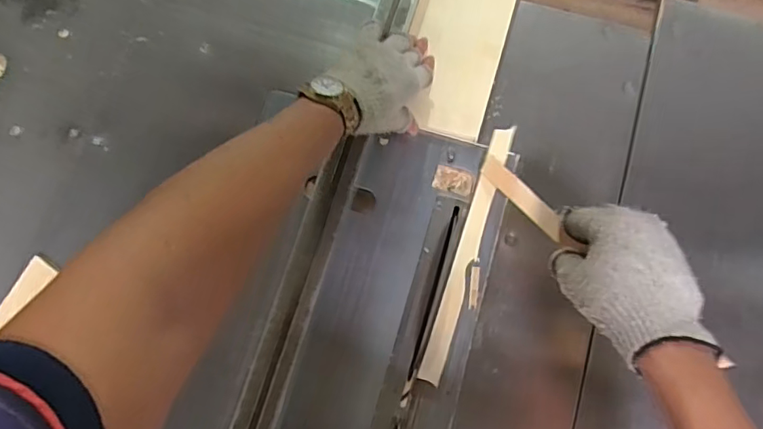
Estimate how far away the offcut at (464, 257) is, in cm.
55.0
